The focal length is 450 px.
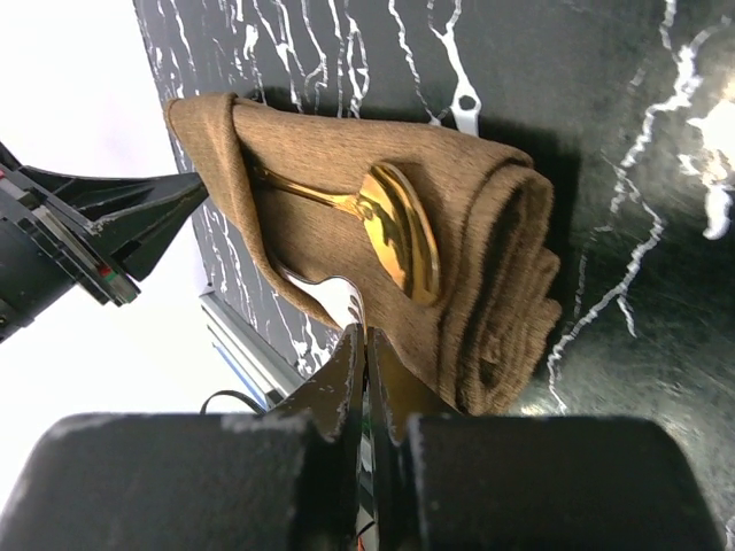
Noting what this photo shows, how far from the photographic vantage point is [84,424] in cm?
3.3

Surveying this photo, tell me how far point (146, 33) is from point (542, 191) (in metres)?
0.40

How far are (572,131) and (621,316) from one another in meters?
0.05

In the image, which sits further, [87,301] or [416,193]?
[87,301]

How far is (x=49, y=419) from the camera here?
0.52 m

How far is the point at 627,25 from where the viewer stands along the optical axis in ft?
0.31

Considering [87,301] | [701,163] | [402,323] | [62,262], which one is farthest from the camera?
[87,301]

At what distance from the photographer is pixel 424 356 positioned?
13.6cm

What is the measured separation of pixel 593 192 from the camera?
0.365ft

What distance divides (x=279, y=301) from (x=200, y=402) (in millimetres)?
383

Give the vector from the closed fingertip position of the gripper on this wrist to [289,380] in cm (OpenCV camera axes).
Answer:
(-6.8, 6.5, 23.1)

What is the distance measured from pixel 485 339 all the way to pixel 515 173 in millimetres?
46

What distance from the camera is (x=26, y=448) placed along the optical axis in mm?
510

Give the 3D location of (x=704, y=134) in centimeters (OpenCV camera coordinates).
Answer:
(6.6, -2.9, 8.9)

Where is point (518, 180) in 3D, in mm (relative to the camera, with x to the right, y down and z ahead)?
(35, -24, 107)

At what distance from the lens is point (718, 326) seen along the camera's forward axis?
0.10 m

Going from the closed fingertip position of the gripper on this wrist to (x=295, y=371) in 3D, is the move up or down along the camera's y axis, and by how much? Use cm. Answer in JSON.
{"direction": "down", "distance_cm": 5.2}

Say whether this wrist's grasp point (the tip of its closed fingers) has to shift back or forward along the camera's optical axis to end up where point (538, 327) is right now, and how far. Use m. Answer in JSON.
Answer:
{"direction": "back", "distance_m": 0.021}

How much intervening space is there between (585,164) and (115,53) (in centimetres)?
47.1

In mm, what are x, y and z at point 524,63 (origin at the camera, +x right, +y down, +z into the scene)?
(39, -56, 115)

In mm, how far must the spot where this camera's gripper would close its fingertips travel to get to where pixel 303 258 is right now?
70

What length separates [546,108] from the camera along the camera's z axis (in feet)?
0.37

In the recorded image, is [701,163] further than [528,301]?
No

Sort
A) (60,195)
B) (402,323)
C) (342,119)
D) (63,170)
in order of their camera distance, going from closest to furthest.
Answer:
(402,323), (342,119), (60,195), (63,170)

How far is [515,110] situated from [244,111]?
141 mm

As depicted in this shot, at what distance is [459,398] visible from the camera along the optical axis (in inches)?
5.31

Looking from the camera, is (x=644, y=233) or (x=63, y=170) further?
(x=63, y=170)
